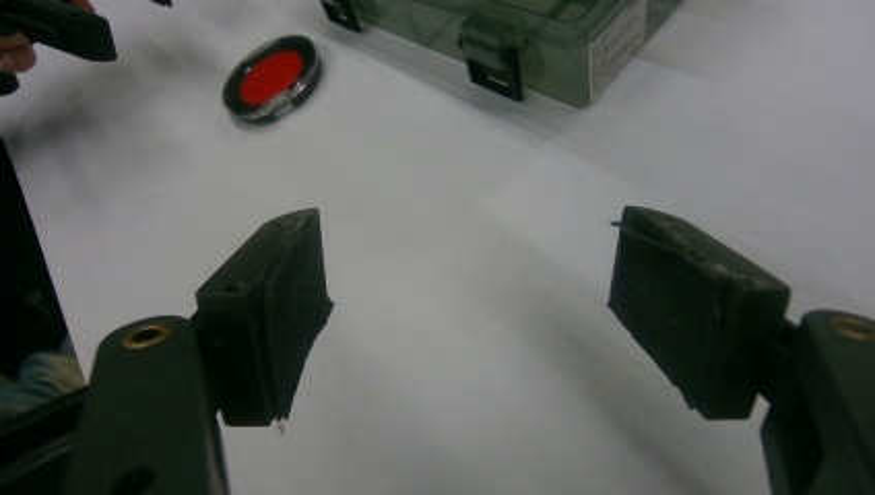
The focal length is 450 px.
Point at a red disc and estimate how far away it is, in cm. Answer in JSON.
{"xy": [271, 77], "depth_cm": 24.7}
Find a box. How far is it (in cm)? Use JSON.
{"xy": [554, 46], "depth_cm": 15.2}
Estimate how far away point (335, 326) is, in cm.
16.6
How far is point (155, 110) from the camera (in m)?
0.292
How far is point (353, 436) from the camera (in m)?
0.144
